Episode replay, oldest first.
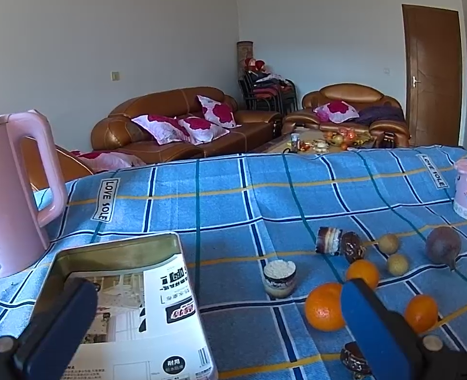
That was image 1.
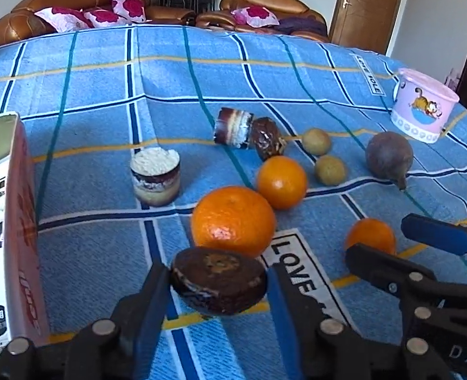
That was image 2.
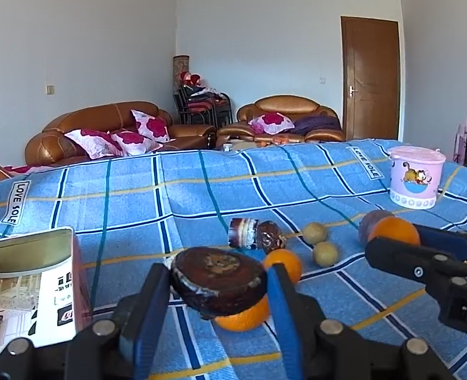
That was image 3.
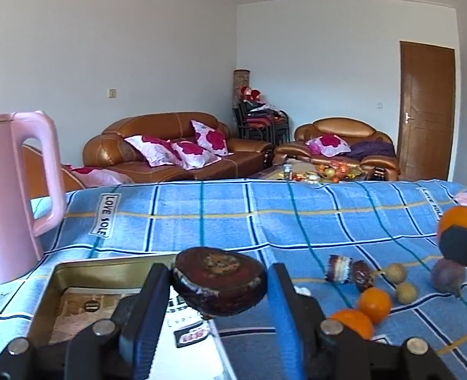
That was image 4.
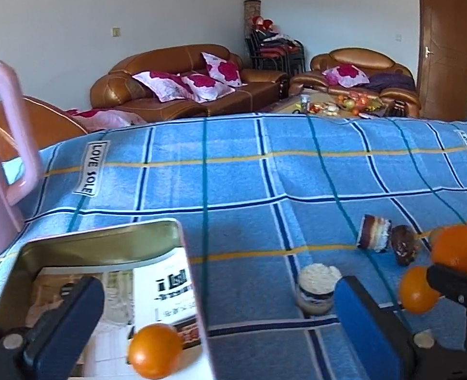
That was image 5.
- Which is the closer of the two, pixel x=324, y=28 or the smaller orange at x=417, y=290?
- That would be the smaller orange at x=417, y=290.
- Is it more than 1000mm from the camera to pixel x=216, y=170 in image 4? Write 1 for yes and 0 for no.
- 1
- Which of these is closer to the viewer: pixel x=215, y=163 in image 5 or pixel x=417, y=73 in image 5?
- Closer: pixel x=215, y=163 in image 5
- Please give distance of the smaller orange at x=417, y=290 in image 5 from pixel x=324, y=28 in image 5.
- Around 4284mm.
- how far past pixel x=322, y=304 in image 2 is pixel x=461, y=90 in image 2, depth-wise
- 1299mm behind.
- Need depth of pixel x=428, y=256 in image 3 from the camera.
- 117mm, roughly.
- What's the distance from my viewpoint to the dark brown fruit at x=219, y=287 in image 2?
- Around 108mm.
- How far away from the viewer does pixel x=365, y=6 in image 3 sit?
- Pixel x=365, y=6 in image 3 sits about 3409mm away.
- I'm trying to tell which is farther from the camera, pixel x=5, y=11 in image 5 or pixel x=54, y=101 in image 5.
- My answer is pixel x=54, y=101 in image 5.
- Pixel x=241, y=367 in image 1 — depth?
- 204mm, roughly.
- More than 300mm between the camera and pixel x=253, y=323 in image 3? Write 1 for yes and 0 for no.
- 0
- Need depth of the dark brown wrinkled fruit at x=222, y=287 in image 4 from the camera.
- 107mm or so.
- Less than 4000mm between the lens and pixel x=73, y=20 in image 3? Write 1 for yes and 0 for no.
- 1
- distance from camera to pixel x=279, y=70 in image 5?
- The camera is 3645mm from pixel x=279, y=70 in image 5.
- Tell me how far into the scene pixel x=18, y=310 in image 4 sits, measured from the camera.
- 235mm or so.
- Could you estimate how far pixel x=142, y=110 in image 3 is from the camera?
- I'd estimate 3240mm.
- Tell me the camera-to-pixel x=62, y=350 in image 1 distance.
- Around 70mm.
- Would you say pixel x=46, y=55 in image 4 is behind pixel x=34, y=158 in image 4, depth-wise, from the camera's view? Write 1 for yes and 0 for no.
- 1
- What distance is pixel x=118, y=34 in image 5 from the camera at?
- 2307mm, roughly.
